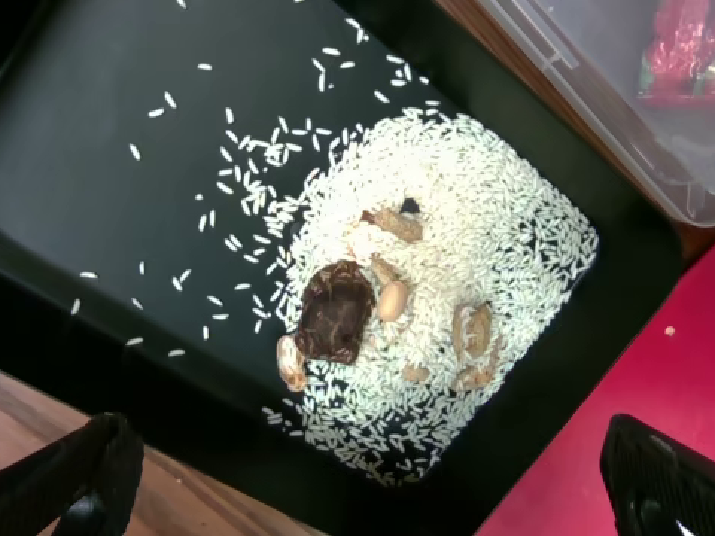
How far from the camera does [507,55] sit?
0.203 meters

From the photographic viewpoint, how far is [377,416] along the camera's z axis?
9.11 inches

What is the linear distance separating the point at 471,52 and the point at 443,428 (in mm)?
171

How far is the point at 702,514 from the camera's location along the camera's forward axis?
0.214 ft

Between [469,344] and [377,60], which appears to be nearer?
[377,60]

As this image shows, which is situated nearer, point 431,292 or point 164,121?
point 164,121

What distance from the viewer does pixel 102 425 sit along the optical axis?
0.087 meters

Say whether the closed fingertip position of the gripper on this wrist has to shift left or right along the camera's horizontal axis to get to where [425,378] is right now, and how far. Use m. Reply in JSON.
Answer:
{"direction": "right", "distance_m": 0.030}

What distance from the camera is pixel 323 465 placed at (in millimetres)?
231

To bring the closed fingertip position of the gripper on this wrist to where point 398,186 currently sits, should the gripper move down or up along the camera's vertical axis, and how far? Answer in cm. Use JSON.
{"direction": "up", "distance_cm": 6.8}

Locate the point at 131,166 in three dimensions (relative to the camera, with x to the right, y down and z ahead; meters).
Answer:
(-0.089, -0.040, 0.192)

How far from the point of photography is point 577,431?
9.84 inches

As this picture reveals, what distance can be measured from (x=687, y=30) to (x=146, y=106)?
0.688 feet

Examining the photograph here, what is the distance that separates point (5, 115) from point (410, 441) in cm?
22.0

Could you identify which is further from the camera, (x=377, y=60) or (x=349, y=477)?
(x=349, y=477)

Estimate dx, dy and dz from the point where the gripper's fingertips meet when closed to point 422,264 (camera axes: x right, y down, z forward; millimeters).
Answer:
(27, -36, 116)

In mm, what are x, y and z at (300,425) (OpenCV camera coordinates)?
(-27, 74, 228)

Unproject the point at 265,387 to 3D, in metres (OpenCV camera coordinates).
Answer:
(-0.041, 0.055, 0.221)

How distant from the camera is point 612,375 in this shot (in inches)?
9.63

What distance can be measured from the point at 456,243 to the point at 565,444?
5.09 inches

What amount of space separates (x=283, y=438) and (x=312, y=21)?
181mm

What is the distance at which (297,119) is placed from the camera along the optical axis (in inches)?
7.68

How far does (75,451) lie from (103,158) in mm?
144

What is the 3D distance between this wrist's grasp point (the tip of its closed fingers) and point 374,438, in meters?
0.148

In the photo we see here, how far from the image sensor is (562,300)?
0.231m
